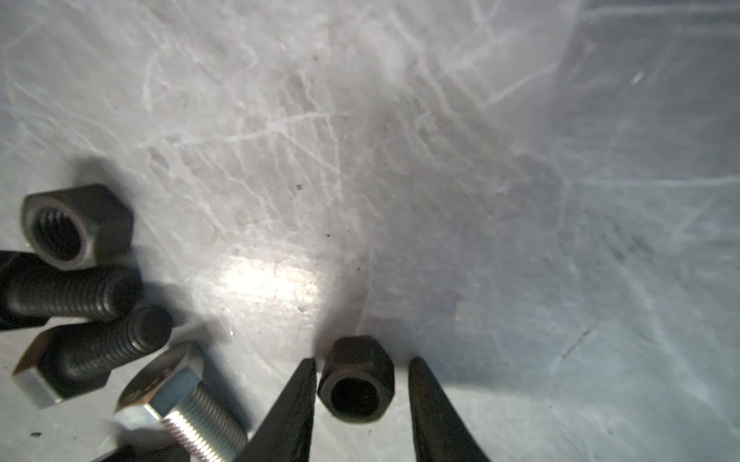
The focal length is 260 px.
Which side of the frame must the black screw at 60,292 be shifted toward so it is in line with the gripper?
[a] right
[b] left
Answer: [a]
to line up with the silver screw at 180,408, should the gripper go left or right?
[a] right
[b] left
Answer: [b]
In this image, which way should the gripper move vertically to get closer to the black screw at 60,292? Choose up or down.
[a] up
[b] down
Answer: [a]
with the black screw at 60,292 as reference, is the silver screw at 180,408 up or down in the image
[a] down
[b] up
Answer: [a]
